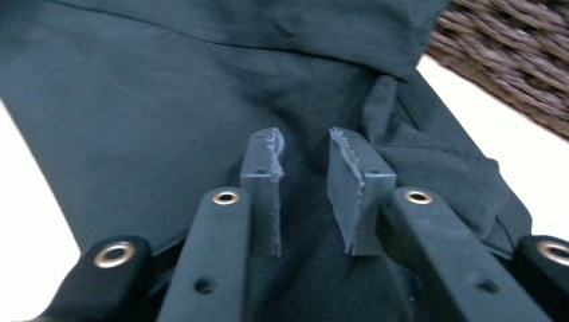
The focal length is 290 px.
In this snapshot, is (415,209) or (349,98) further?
(349,98)

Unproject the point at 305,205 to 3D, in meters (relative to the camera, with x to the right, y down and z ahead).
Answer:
(0.010, 0.022, 0.142)

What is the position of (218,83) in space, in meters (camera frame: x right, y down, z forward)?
(-0.041, -0.048, 0.180)

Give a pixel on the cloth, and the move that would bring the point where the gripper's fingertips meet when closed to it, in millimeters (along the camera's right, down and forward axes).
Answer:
(167, 86), offset (-77, -41, 70)

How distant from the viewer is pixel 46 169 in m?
0.143

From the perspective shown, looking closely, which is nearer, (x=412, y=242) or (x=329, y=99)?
(x=412, y=242)

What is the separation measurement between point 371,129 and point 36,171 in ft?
0.561

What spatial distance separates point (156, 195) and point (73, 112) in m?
0.080

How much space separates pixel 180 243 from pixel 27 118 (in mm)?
156

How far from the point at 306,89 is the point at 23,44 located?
184 mm

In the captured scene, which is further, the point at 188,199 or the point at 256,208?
the point at 188,199

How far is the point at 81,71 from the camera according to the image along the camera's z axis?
18.1 centimetres

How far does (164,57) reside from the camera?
18.7 centimetres

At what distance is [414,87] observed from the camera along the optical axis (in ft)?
0.612

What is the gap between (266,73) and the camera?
0.181 m

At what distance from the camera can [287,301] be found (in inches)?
4.54

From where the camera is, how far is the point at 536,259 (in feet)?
0.198

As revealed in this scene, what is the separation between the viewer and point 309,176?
0.155 m
